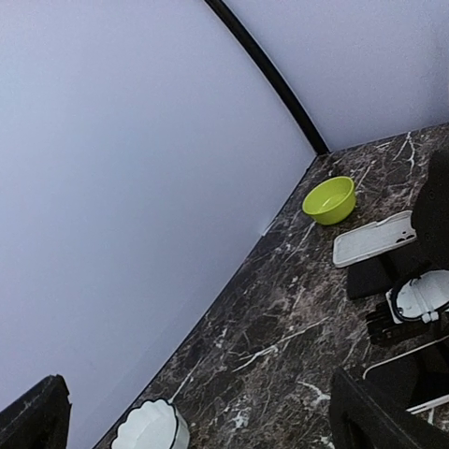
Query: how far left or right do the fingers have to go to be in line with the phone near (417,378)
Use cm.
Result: right: 23.1
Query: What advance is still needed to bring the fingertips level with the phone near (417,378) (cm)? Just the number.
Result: 10.3
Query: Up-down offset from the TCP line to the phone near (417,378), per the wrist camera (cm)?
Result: down: 16.0
